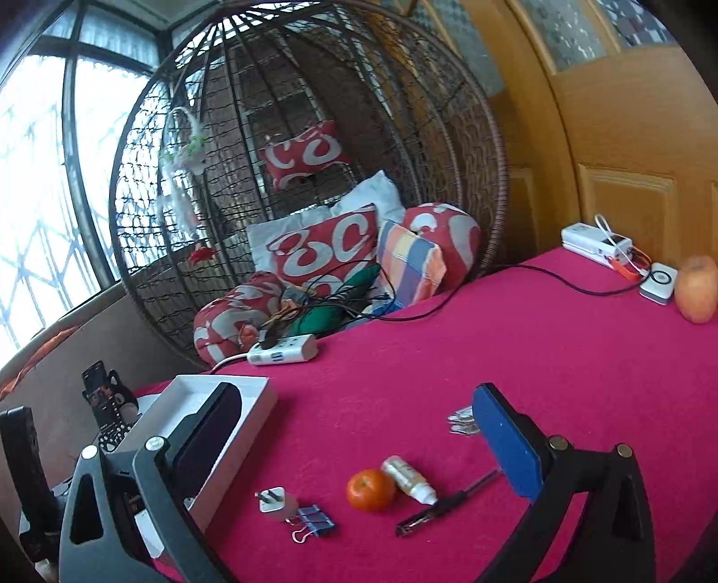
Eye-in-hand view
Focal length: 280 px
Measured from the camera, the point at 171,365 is 74.1 centimetres away.
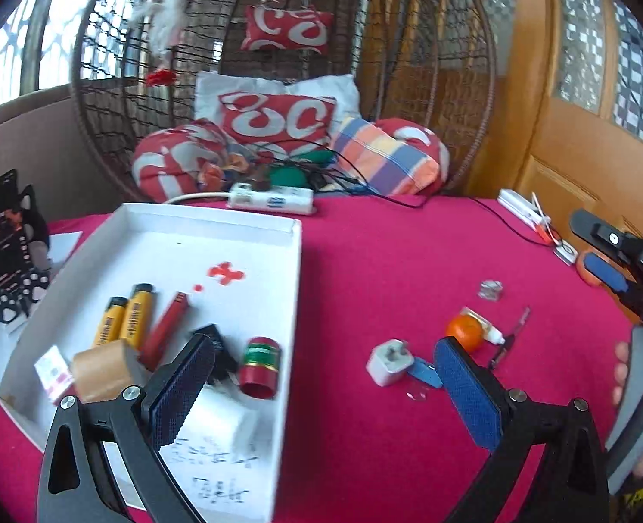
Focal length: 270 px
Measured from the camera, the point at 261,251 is 31.4 centimetres away.
